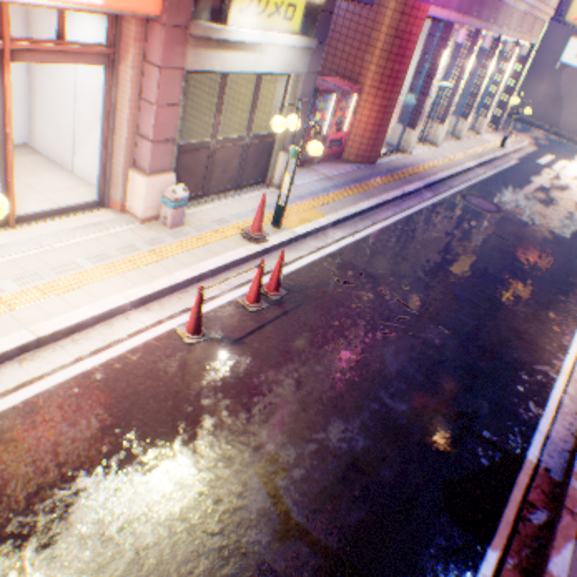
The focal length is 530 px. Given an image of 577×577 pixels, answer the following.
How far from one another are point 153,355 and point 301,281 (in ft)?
11.2

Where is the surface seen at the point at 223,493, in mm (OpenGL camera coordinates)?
(-665, -2190, -5666)

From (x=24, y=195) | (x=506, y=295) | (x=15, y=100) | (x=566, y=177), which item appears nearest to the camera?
(x=24, y=195)

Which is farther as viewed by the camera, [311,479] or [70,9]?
[70,9]

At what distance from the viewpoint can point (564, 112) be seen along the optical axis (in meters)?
33.8

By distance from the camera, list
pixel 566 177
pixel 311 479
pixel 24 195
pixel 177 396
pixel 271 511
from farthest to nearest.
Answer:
1. pixel 566 177
2. pixel 24 195
3. pixel 177 396
4. pixel 311 479
5. pixel 271 511

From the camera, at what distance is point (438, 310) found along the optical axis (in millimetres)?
10172

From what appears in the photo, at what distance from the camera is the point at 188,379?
6.99 m

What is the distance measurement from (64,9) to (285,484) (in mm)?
6867

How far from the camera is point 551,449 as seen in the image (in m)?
7.43

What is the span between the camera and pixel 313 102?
13326mm

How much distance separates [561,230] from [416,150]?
593 centimetres

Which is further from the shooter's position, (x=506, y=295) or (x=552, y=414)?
(x=506, y=295)

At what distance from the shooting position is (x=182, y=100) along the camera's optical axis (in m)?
9.27

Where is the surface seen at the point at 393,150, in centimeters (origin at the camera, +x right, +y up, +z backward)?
(369, 471, -1827)

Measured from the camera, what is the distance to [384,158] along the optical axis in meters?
17.4

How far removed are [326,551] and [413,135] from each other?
51.3 ft

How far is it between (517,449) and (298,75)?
8.58 meters

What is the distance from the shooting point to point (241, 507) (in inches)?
219

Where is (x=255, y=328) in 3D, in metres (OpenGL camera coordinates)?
(-0.47, -0.64, -8.27)

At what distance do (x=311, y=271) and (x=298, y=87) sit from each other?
14.0ft

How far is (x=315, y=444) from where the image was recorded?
21.4 ft

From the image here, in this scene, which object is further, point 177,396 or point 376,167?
point 376,167
